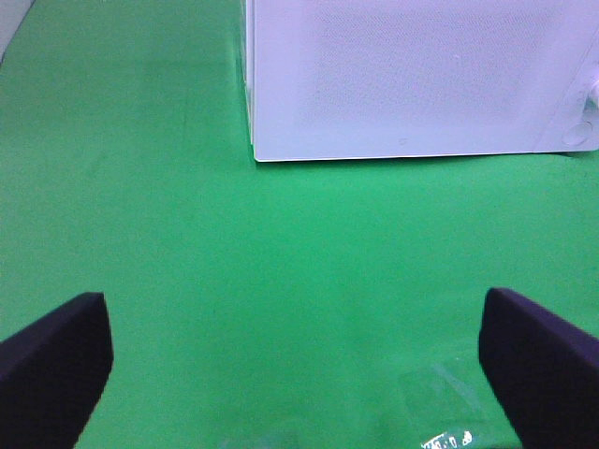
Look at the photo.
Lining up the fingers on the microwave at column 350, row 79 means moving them 2.3 in right and 0.9 in up.
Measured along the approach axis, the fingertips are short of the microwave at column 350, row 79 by 15.2 in.
